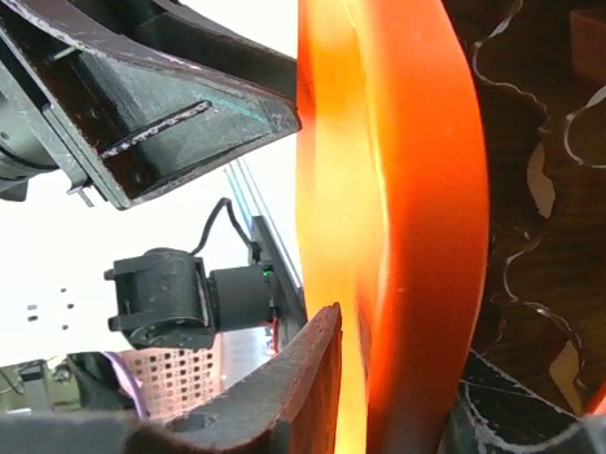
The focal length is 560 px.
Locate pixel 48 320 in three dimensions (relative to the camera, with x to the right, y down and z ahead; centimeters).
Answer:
(-20.8, 7.8, 49.2)

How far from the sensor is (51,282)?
50.5cm

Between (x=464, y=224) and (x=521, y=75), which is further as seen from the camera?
(x=521, y=75)

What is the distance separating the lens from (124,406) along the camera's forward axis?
3.027 feet

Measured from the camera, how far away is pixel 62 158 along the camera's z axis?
0.782 feet

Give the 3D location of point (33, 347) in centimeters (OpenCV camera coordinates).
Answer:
(-22.0, 10.0, 49.2)

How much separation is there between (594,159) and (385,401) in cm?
8.2

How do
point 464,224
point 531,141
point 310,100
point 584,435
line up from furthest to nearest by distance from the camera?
point 310,100 > point 531,141 > point 464,224 > point 584,435

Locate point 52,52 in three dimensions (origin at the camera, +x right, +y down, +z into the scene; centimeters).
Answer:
(-9.0, -6.4, 22.2)

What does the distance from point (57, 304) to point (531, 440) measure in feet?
1.61

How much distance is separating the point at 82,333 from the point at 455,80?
481 mm

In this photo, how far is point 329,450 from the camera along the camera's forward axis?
11.4 cm

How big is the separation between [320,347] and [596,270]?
0.09 m

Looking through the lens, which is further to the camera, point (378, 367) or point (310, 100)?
point (310, 100)

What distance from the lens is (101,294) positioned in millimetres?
501

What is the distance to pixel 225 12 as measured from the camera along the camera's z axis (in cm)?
64.4

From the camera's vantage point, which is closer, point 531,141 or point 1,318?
point 531,141

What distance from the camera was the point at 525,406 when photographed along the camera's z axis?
3.01 inches

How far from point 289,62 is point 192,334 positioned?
32.0 centimetres

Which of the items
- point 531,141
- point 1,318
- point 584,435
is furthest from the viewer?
point 1,318

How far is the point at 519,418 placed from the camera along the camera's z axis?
72 millimetres

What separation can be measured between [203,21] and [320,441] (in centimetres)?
21.1

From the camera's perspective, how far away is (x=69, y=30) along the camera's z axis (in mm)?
210
